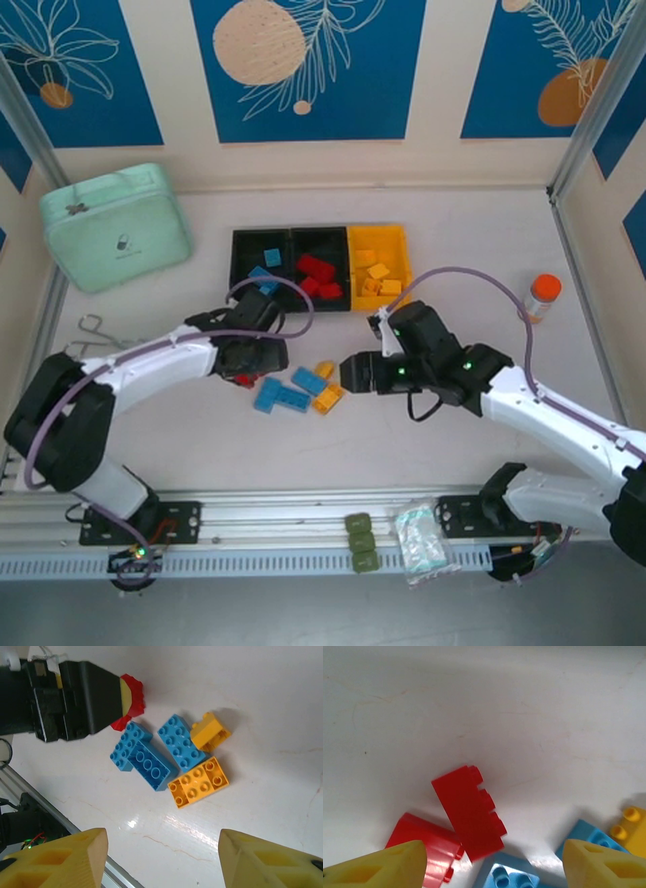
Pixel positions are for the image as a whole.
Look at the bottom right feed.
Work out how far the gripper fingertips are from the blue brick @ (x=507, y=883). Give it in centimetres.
approximately 4.1 centimetres

